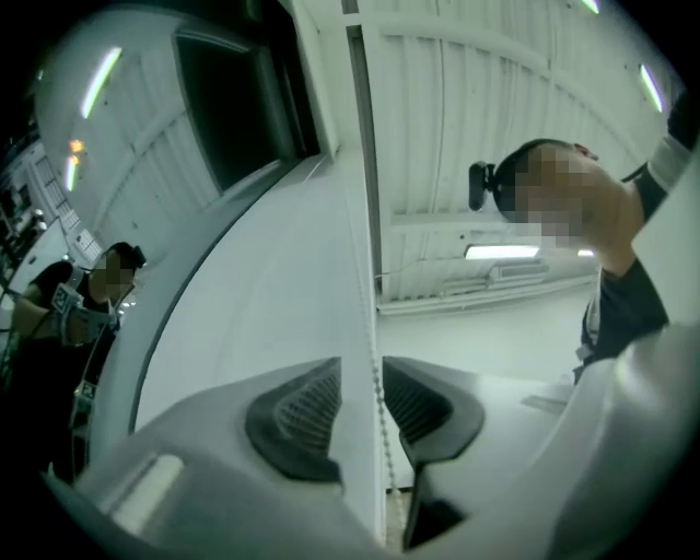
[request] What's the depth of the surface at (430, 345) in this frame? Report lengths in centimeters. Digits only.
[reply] 219.1
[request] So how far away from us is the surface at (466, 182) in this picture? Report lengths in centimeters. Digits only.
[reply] 123.4
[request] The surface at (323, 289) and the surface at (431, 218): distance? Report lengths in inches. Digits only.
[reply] 64.1
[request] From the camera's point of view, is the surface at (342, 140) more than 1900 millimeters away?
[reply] no
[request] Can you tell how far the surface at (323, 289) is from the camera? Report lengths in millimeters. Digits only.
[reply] 194
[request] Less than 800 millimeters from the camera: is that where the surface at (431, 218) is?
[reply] no
